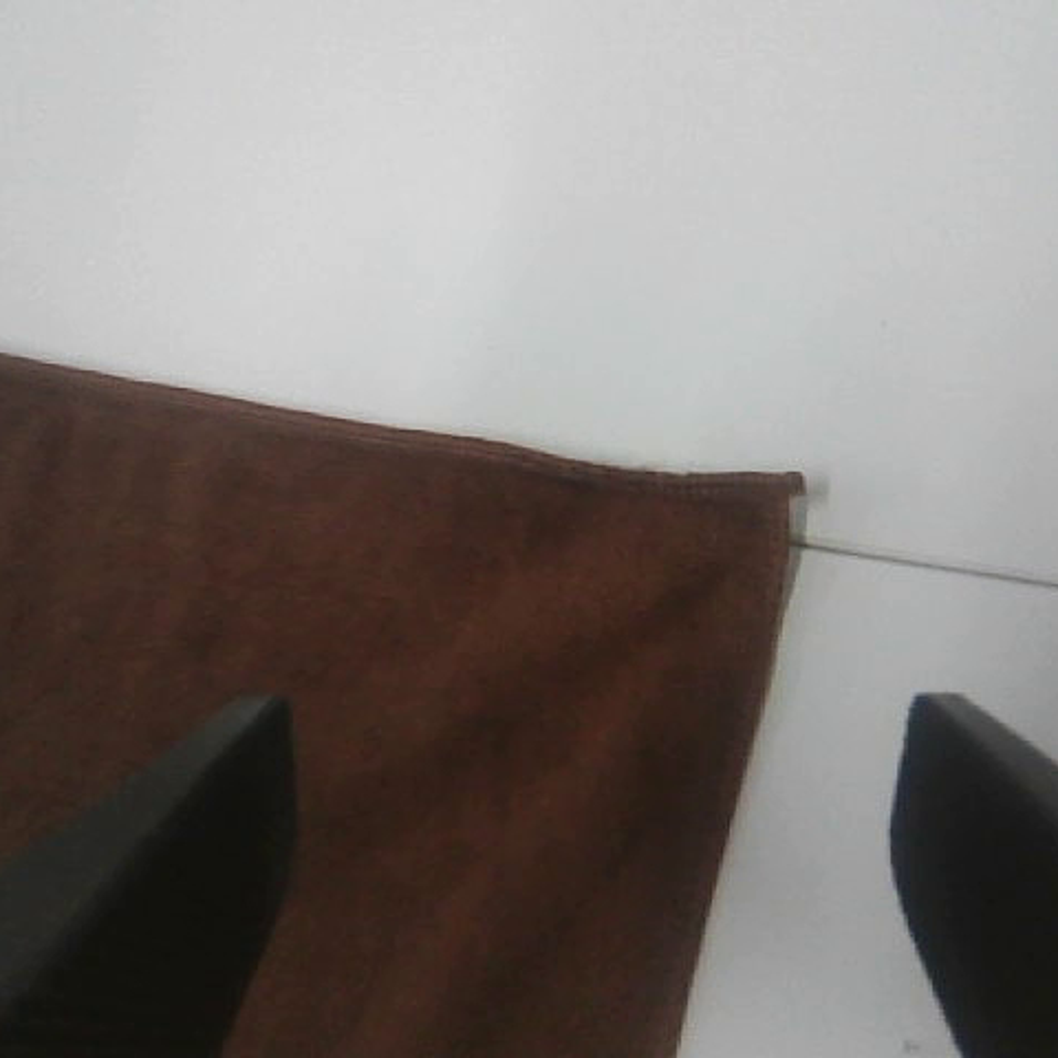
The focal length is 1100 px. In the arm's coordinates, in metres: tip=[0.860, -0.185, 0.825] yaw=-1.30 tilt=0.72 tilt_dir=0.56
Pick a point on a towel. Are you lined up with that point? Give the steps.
Towel: at (331, 640)
Where the gripper would land if lowered straight down: (709, 810)
Gap right in the picture ≈ -0.080 m
Gap up in the picture ≈ 0.037 m
Picture right, in the arm's axes = (cos(yaw), sin(yaw)) = (cos(-1.30), sin(-1.30)) = (0.267, -0.964)
Picture up, in the arm's axes = (-sin(yaw), cos(yaw)) = (0.964, 0.267)
Move = gap right · picture right + gap up · picture up = -0.080 · (0.267, -0.964) + 0.037 · (0.964, 0.267) = (0.014, 0.087) m
Target = tip + move = (0.860, -0.185) + (0.014, 0.087) = (0.874, -0.098) m
Length of the move = √(0.014² + 0.087²) = 0.088 m
Lined up (within 0.02 m)? 0.088 ≥ 0.02, so no
